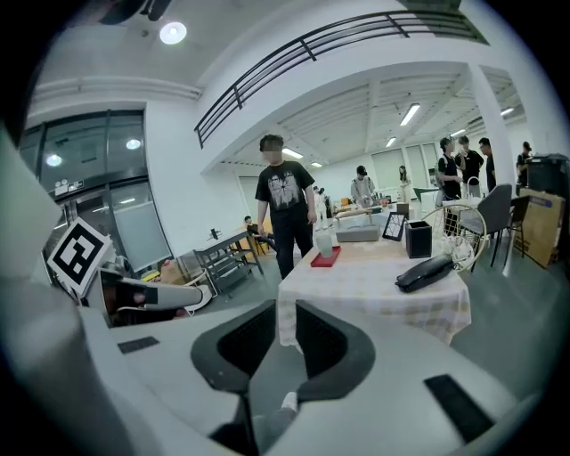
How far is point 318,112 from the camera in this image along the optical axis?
211.9cm

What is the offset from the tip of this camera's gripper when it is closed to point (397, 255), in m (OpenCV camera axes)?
(0.458, 0.038, 0.337)

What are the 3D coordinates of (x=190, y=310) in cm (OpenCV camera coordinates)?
(-128.1, 105.6, 144.9)

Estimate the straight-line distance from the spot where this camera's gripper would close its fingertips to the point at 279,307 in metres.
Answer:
0.476

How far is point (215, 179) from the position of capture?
122.05 inches

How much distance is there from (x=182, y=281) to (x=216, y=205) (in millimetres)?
1998

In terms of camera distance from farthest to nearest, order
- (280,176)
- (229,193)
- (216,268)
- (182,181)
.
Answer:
(229,193) > (182,181) > (216,268) > (280,176)

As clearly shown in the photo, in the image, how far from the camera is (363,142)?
3.921 meters

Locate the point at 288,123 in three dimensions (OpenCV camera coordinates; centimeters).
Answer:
(6.5, -224.4, 232.5)

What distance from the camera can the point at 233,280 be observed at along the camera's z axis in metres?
2.113

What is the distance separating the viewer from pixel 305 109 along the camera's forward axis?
1.980 m

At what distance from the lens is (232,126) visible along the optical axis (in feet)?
6.605

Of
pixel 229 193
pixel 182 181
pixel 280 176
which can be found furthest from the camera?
pixel 229 193

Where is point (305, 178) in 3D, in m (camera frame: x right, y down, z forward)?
(0.190, -0.488, 1.162)

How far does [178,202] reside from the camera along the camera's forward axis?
7.861 ft

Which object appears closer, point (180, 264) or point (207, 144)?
point (180, 264)

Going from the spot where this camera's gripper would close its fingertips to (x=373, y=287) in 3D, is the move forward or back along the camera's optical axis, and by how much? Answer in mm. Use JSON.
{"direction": "forward", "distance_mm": 241}

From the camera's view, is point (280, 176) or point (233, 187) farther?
point (233, 187)

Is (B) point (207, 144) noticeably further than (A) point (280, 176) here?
Yes

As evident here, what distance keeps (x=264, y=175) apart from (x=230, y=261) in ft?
4.534

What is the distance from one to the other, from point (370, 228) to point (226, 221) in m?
3.269

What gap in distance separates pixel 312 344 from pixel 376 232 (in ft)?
2.320

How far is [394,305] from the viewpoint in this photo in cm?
27.1

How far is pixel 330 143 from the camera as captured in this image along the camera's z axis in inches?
149.91

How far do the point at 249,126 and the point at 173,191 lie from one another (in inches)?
80.14

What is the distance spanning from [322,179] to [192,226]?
526.5 cm

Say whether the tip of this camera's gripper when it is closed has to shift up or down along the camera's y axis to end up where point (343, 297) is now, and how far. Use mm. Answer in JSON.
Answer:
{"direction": "down", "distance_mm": 138}
